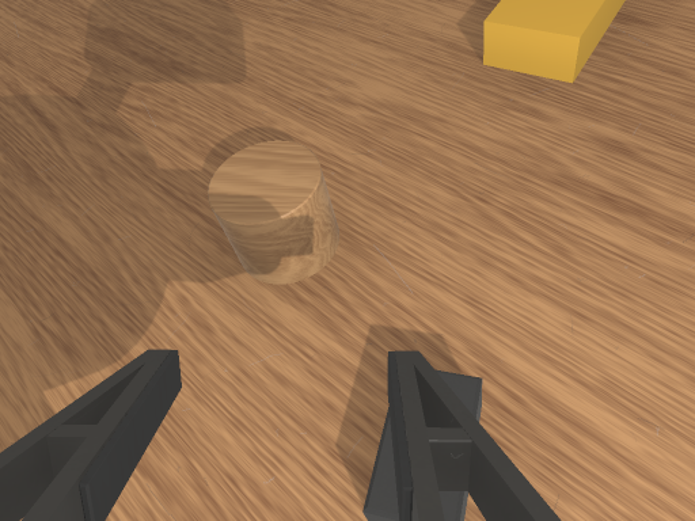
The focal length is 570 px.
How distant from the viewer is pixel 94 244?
0.300 metres

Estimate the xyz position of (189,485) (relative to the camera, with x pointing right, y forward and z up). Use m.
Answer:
(-0.059, 0.213, -0.084)

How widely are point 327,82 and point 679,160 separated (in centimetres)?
19.8

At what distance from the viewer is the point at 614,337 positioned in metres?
0.219

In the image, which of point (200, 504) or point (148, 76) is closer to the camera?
point (200, 504)

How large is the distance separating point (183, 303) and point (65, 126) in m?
0.186

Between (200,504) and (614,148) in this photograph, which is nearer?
(200,504)

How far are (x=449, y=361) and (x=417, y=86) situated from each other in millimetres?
179

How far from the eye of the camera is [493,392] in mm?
214

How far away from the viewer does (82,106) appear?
15.11 inches

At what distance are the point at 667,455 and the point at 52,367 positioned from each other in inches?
9.84

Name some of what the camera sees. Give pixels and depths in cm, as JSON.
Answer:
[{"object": "cylinder", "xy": [276, 210], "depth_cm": 23.1}]

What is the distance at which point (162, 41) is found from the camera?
418mm

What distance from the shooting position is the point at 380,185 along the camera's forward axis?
0.951ft

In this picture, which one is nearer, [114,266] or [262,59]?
[114,266]

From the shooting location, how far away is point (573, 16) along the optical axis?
30.1 centimetres

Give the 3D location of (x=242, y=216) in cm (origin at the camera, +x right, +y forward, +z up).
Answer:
(-4.3, 23.2, 1.8)

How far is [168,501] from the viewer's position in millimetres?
211
